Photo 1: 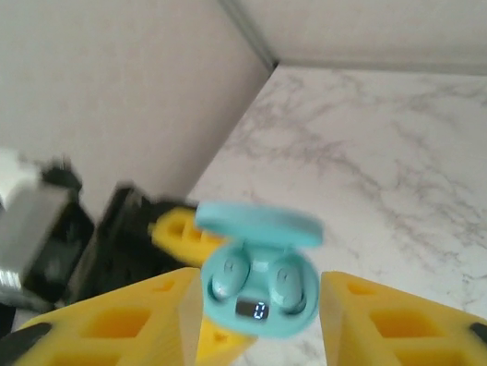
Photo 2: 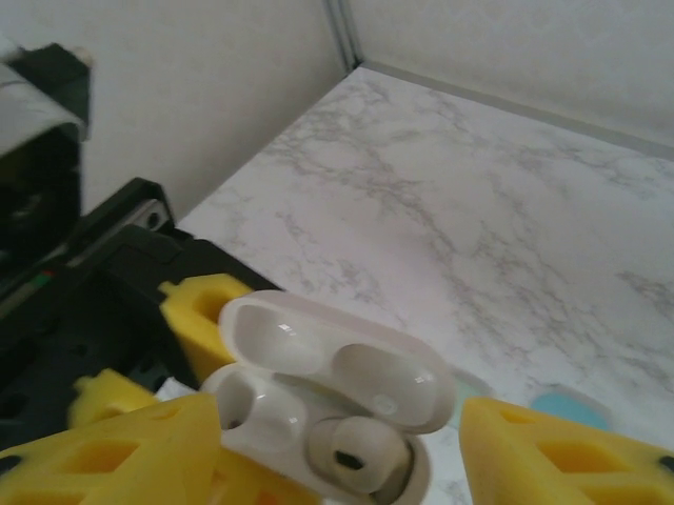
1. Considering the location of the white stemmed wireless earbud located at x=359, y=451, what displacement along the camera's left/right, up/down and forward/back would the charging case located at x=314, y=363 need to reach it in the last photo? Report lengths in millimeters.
11 millimeters to the right, 17 millimeters down, 12 millimeters back.
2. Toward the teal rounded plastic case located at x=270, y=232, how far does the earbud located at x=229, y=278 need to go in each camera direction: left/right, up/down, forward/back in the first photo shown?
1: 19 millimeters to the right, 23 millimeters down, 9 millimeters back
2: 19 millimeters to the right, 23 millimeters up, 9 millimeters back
2
